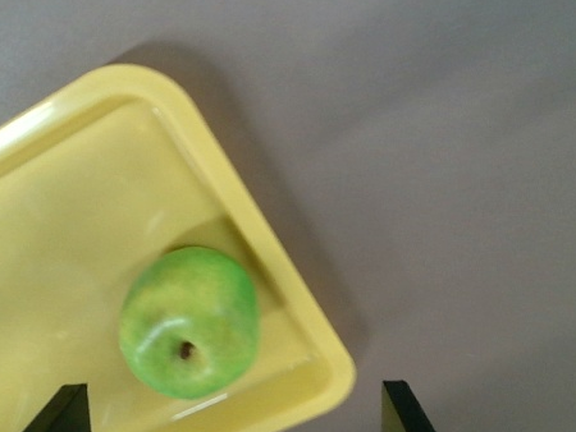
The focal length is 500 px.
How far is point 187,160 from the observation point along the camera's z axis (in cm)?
27.7

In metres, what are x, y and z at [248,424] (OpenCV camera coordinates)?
(-0.028, 0.151, 0.357)

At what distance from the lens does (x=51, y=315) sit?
32.0 centimetres

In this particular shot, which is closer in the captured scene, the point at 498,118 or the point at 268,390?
the point at 498,118

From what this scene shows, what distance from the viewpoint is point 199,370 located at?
0.875ft

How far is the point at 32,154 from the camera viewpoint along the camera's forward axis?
25.9cm

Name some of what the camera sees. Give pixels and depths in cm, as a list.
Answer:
- apple (188, 322): 25.7 cm

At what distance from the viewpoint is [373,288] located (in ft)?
1.111

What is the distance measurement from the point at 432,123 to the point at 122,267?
207mm

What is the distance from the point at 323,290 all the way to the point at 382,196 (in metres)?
0.077

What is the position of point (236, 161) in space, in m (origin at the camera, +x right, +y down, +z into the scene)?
(-0.030, -0.032, 0.288)

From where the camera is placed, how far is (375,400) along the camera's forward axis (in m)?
0.388

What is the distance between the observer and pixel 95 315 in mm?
323

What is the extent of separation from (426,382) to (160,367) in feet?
0.714

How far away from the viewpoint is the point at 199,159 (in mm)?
250

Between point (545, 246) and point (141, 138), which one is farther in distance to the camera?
point (545, 246)

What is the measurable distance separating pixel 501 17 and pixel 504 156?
8.1 centimetres
